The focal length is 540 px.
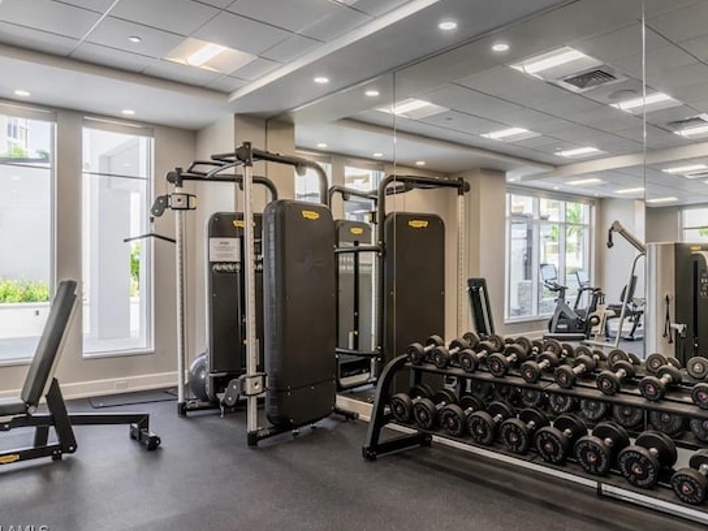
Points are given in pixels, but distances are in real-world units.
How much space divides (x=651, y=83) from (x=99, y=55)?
4.41 metres

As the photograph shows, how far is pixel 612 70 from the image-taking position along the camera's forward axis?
4068 millimetres

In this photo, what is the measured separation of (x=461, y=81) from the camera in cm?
485

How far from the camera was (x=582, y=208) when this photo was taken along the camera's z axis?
4.35 metres

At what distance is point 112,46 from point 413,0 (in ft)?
8.33

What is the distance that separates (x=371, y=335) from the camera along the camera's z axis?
5.80 meters

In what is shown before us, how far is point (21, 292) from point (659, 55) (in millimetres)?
6210

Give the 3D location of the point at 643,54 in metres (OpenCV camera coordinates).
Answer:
(2.01, -1.47, 3.70)

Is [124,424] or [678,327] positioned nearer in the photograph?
[678,327]

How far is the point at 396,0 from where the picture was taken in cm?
375

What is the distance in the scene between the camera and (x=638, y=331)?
344 cm

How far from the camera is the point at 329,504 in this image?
310cm

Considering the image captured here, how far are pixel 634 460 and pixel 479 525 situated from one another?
85cm

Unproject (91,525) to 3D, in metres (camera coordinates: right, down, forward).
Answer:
(-1.38, 1.37, 2.91)

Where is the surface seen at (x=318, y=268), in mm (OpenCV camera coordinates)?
(-296, 28, 4543)

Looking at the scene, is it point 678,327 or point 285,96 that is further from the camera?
point 285,96

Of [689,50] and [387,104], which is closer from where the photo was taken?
[689,50]

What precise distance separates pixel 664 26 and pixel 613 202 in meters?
1.19

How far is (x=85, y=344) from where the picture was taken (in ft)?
20.2

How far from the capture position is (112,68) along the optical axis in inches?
198

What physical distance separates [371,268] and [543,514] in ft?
11.3

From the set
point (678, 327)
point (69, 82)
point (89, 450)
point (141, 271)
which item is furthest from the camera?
point (141, 271)

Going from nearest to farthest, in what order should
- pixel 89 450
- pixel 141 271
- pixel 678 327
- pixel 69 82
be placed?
1. pixel 678 327
2. pixel 89 450
3. pixel 69 82
4. pixel 141 271
